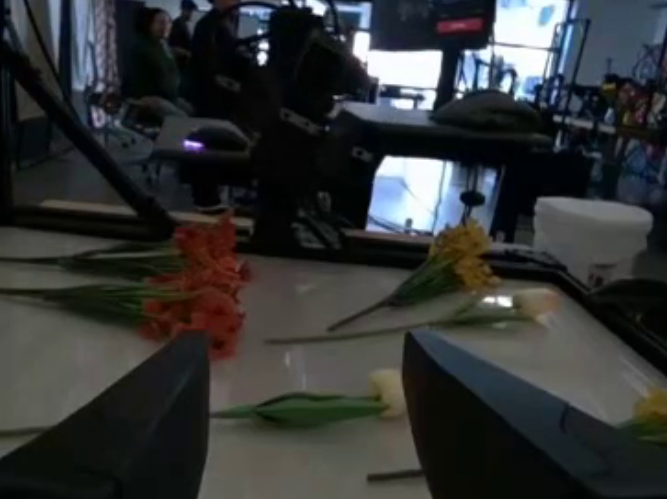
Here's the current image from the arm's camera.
What's the distance between the spot at (344, 406) and the spot at (225, 389)?
[1] 1.7 inches
[2] 3.7 inches

[2]

How far is the spot at (528, 321) beyond the spot at (225, 389) as seen from the camera?
[1] 5.9 inches
[2] 4.0 inches
[3] 8.6 inches
[4] 2.8 inches

[3]

please estimate depth for the spot at (190, 384)
[1] 1.6 inches
[2] 3.3 inches

[2]

How far from the camera would you say the spot at (118, 415) is?
[1] 4.8 inches
[2] 2.7 inches
[3] 1.5 inches
[4] 0.8 inches

[2]

How much distance separates the camera from the spot at (344, 406)?
[1] 16.5 inches
[2] 33.5 inches
[3] 8.1 inches

[1]

Looking at this photo, what's the depth of the spot at (50, 318)?
[1] 7.2 inches
[2] 20.3 inches
[3] 12.1 inches
[4] 34.0 inches

[2]

